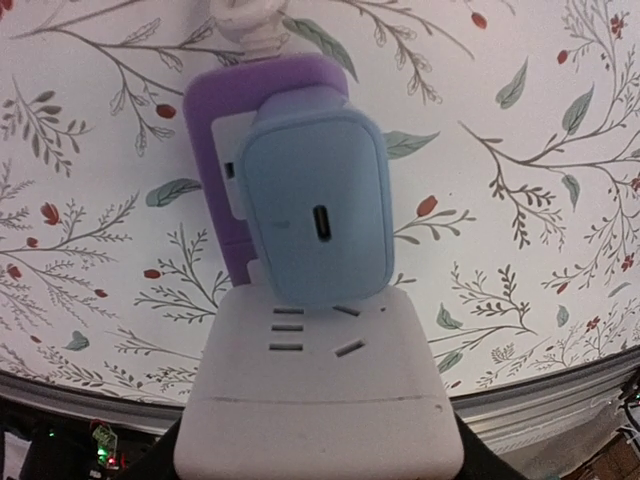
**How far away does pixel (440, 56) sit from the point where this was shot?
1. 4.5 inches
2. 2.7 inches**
1

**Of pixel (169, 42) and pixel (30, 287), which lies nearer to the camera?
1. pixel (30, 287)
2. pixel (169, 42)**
2

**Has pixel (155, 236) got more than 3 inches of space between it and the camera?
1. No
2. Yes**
2

